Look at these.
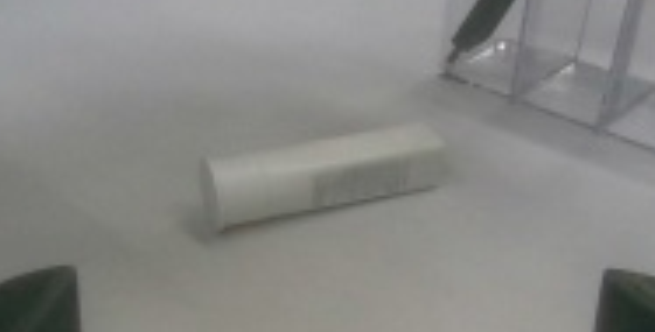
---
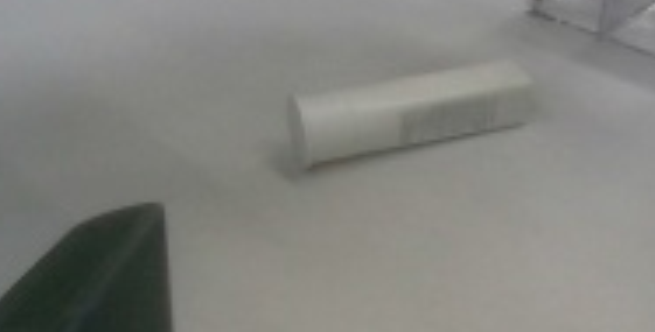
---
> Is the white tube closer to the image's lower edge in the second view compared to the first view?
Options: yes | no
no
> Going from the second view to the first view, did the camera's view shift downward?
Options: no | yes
no
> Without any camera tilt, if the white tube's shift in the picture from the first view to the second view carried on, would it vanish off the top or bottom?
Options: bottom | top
top
